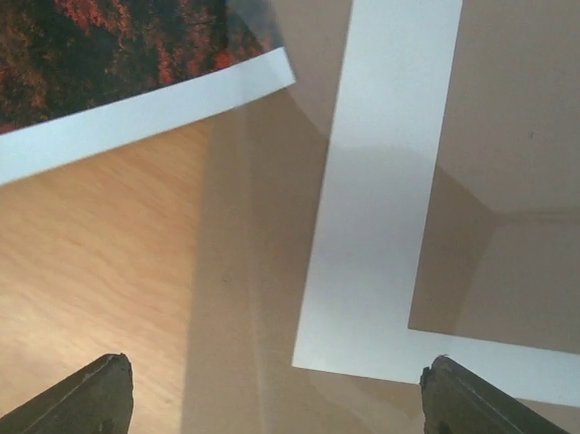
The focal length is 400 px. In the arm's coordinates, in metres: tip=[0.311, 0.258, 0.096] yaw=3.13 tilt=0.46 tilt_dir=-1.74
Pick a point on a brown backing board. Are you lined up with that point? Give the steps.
Brown backing board: pixel (258, 301)
Where the gripper would land: (263, 312)
Gap right in the picture ≈ -0.003 m
Gap up in the picture ≈ 0.005 m
Picture right, in the arm's axes = (cos(yaw), sin(yaw)) = (cos(3.13), sin(3.13)) = (-1.000, 0.012)
Picture up, in the arm's axes = (-sin(yaw), cos(yaw)) = (-0.012, -1.000)
Move = gap right × picture right + gap up × picture up = -0.003 × (-1.000, 0.012) + 0.005 × (-0.012, -1.000) = (0.003, -0.005) m
New position = tip + move = (0.311, 0.258) + (0.003, -0.005) = (0.314, 0.253) m
Distance to move = √(0.003² + (-0.005)²) = 0.006 m
Lined up (within 0.02 m)? 0.006 < 0.02, so yes
